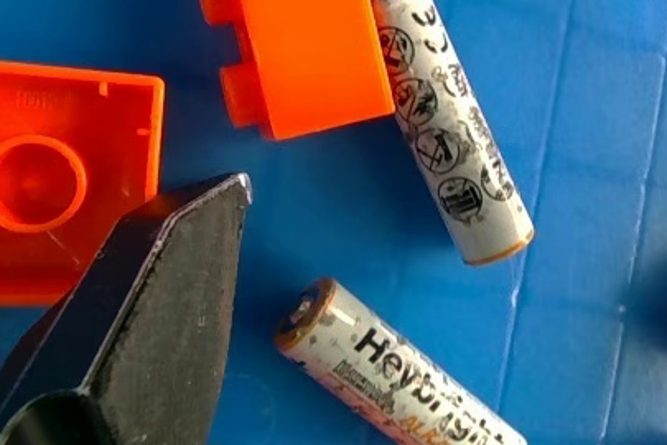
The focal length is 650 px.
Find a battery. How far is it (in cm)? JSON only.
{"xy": [333, 333], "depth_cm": 10.4}
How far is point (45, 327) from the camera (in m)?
0.063
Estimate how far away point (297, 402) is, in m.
0.114
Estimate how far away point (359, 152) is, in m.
0.117
